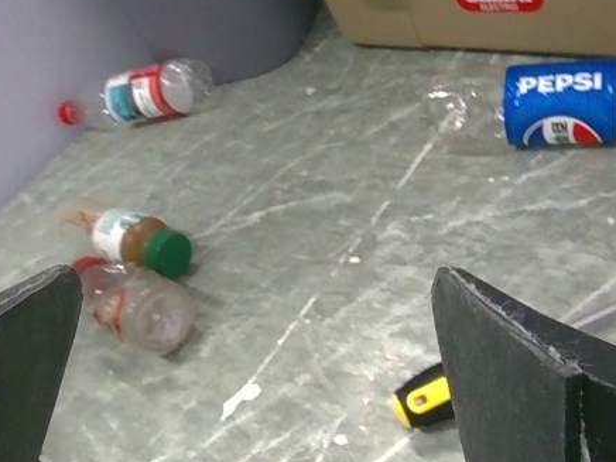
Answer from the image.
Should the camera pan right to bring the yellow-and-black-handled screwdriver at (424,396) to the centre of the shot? yes
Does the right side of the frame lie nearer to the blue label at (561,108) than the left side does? yes
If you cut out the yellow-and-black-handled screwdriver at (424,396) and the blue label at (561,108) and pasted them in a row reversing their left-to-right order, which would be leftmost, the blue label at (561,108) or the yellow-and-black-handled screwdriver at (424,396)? the blue label
